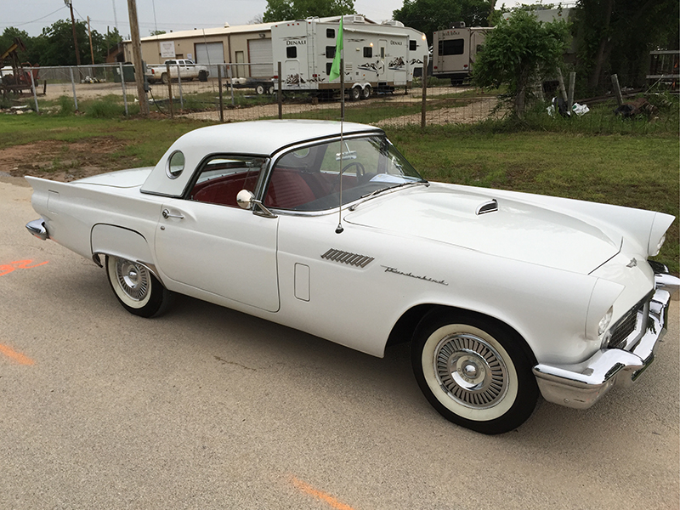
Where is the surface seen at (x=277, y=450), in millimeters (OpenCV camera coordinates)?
(-315, 988, 2896)

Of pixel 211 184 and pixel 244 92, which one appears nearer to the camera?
pixel 211 184

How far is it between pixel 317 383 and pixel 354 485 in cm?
96

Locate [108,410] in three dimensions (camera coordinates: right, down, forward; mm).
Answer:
(-1311, 883, 3252)

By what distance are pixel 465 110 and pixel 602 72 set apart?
16.6ft

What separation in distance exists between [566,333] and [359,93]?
2303 cm

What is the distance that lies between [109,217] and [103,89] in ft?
68.6

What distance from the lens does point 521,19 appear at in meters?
12.3

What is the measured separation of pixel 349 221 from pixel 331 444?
4.09 ft

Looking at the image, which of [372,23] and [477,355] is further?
[372,23]

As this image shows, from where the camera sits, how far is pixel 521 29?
12.0 meters

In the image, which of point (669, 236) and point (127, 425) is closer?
point (127, 425)

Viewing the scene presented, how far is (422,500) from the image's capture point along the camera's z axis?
100.0 inches

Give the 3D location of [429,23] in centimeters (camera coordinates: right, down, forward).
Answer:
(1175, -3036, 7531)

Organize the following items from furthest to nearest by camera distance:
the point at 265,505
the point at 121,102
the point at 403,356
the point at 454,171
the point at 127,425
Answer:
1. the point at 121,102
2. the point at 454,171
3. the point at 403,356
4. the point at 127,425
5. the point at 265,505

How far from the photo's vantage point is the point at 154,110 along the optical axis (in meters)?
21.4

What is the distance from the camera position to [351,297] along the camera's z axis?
125 inches

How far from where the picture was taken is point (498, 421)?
2.91 metres

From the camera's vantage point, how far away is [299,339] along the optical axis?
4.12 meters

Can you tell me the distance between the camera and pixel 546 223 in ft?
11.0

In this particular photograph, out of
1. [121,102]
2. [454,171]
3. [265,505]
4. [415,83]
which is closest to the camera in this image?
[265,505]

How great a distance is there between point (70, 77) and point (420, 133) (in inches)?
648

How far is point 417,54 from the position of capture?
27844mm
